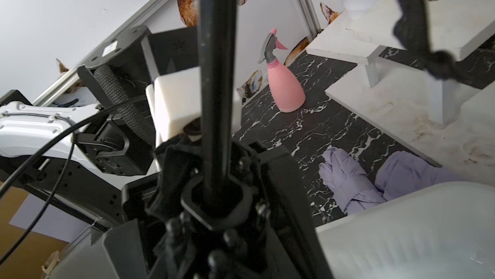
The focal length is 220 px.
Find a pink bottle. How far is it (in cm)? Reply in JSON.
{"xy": [286, 90], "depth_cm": 60.2}
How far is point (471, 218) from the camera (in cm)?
24.0
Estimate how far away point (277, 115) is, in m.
0.667
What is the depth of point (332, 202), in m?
0.421
